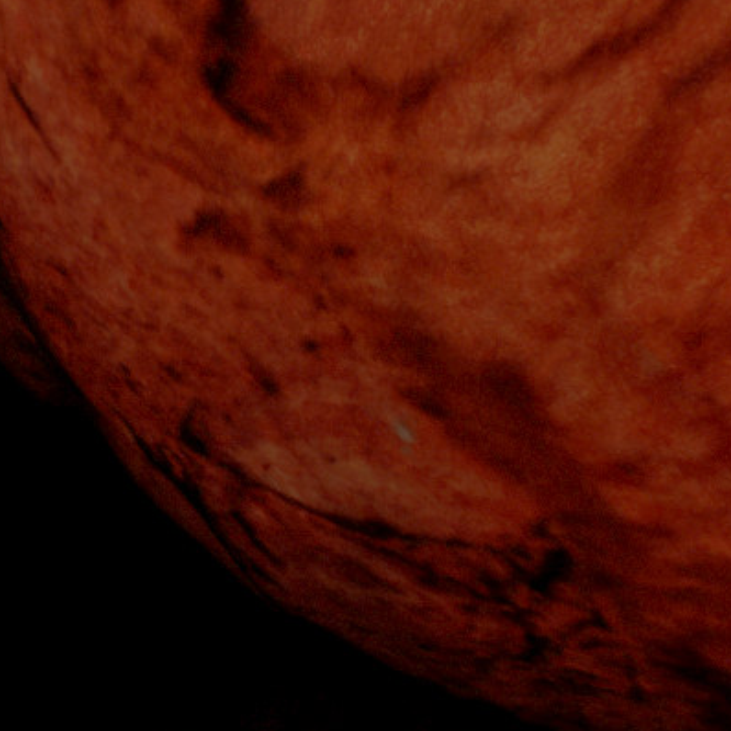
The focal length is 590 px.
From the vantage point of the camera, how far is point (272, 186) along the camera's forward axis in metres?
2.75

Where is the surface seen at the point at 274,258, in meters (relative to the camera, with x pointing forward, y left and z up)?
(2.99, 0.46, 0.54)

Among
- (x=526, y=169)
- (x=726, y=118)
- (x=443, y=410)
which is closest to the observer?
(x=726, y=118)

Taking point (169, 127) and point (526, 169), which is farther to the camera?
point (169, 127)

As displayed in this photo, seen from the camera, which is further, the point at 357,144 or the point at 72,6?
the point at 72,6

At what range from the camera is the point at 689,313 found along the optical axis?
1.91m

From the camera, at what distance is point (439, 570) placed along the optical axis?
3.49m

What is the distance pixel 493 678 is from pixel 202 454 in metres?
2.74

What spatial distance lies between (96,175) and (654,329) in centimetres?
324

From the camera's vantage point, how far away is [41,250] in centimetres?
472

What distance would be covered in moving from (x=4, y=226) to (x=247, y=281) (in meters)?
3.02

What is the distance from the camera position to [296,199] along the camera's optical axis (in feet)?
8.84

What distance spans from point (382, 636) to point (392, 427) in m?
2.42

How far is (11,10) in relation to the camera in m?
3.29

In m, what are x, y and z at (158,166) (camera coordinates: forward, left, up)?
(3.19, 1.11, 1.06)

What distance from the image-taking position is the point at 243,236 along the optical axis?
10.0 ft

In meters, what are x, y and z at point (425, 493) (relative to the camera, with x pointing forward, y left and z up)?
(3.20, -0.33, -0.70)

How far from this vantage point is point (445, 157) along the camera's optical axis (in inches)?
84.4

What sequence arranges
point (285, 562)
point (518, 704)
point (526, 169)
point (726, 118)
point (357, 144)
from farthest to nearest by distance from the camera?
point (285, 562), point (518, 704), point (357, 144), point (526, 169), point (726, 118)

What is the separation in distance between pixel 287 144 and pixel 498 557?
2.30 metres

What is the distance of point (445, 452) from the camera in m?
2.94

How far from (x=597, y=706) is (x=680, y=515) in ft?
6.70
